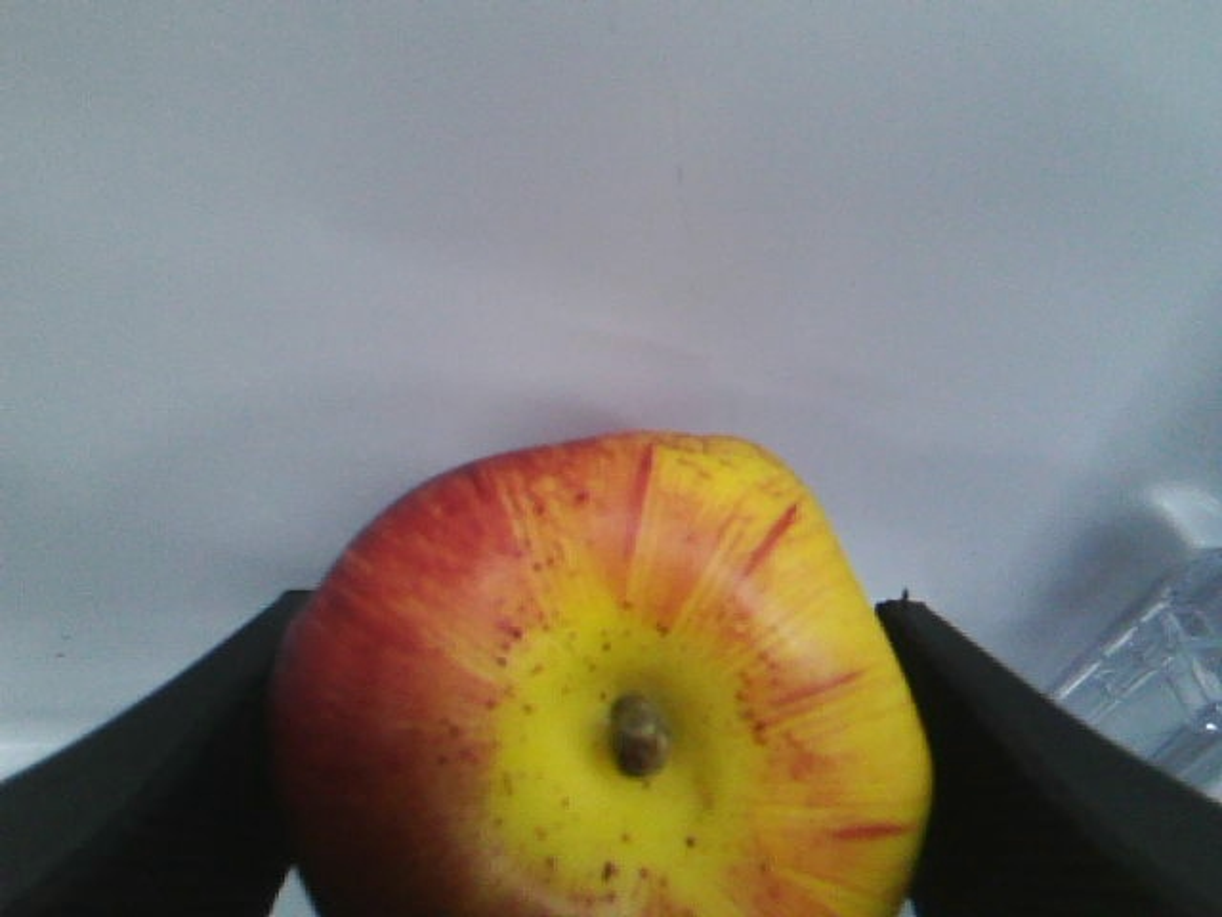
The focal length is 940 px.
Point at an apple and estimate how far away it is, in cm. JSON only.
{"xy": [592, 679], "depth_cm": 9.2}
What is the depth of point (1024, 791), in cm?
8.2
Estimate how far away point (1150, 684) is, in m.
0.18
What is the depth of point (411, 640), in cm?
8.9
